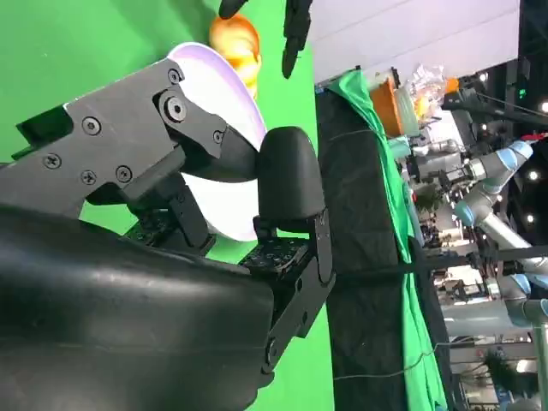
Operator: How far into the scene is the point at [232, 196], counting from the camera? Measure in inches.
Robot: 15.0 in.
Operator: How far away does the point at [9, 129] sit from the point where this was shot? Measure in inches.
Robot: 8.1 in.
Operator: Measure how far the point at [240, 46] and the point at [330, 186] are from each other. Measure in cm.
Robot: 79.8 cm.
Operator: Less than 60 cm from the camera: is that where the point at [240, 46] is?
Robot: Yes.
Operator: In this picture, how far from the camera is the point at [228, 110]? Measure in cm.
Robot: 40.9 cm.
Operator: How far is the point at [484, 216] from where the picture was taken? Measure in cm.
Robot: 113.6 cm.
